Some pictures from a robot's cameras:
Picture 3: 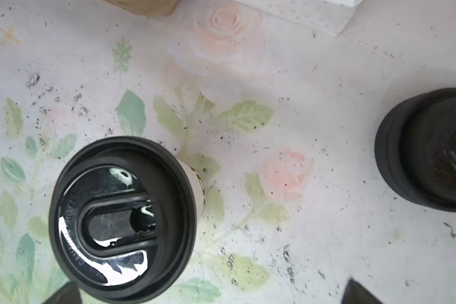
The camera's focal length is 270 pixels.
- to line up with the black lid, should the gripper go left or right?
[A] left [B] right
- A
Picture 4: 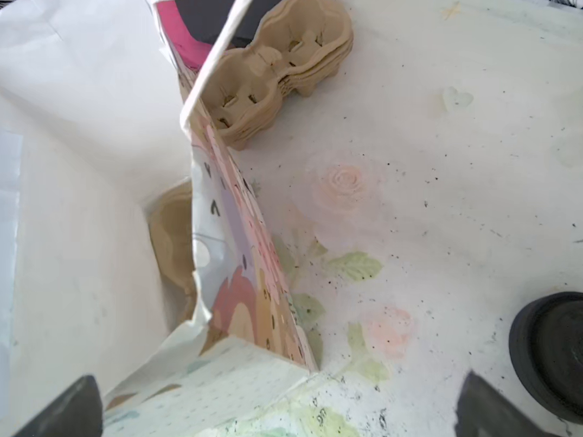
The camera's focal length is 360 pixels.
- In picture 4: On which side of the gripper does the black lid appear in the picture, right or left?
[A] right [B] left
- A
